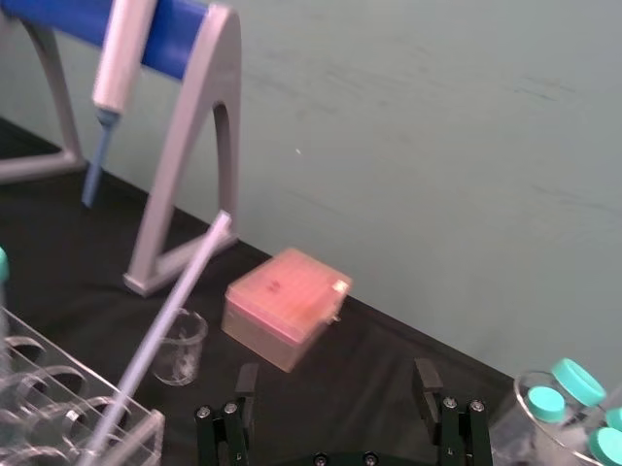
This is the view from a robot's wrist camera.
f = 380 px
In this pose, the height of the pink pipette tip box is 5.3 centimeters.
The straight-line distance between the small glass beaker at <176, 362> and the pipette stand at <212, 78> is 24.3 centimeters.
